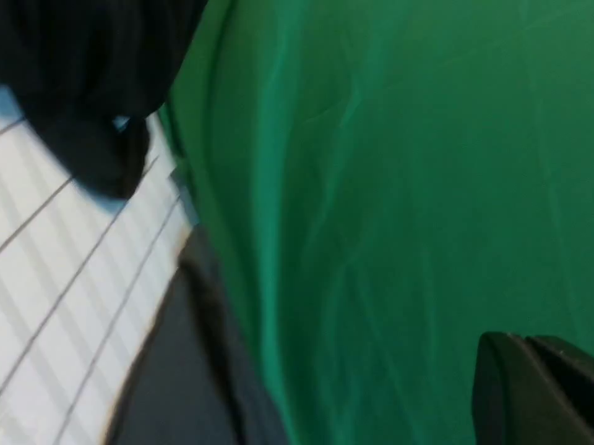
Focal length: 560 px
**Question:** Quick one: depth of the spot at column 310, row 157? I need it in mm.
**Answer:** Around 611 millimeters.

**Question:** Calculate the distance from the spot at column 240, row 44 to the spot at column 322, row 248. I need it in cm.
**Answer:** About 24.9 centimeters.

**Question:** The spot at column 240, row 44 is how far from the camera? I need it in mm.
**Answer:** Looks like 534 millimeters.

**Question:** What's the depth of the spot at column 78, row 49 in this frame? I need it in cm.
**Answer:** Approximately 30.3 centimeters.

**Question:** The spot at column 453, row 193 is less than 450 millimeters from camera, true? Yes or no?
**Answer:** No

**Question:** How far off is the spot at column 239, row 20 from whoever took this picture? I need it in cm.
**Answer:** Depth: 52.4 centimeters.

